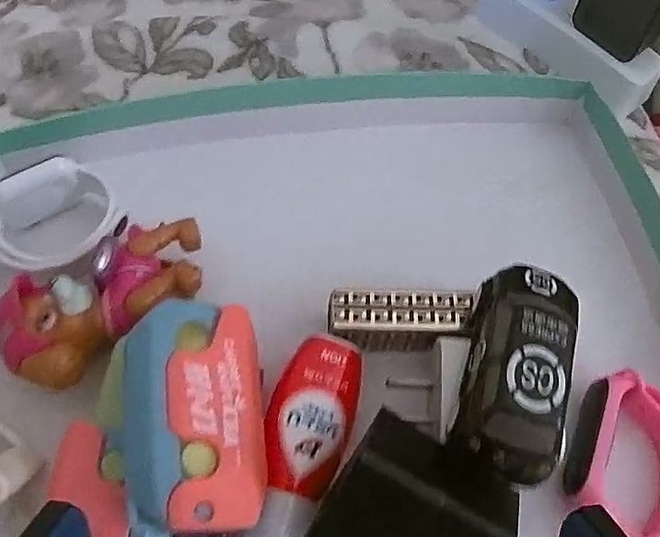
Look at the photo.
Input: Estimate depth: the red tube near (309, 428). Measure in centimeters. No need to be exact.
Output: Around 17 cm.
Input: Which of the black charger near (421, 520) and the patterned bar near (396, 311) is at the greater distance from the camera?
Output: The patterned bar, it's more distant.
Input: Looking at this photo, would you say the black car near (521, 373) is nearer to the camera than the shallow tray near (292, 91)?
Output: Yes.
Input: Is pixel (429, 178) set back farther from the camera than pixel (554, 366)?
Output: Yes.
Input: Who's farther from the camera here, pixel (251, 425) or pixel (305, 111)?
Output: Pixel (305, 111) sits farther back.
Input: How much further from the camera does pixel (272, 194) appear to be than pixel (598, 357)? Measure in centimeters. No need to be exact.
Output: Pixel (272, 194) is farther by 3 cm.
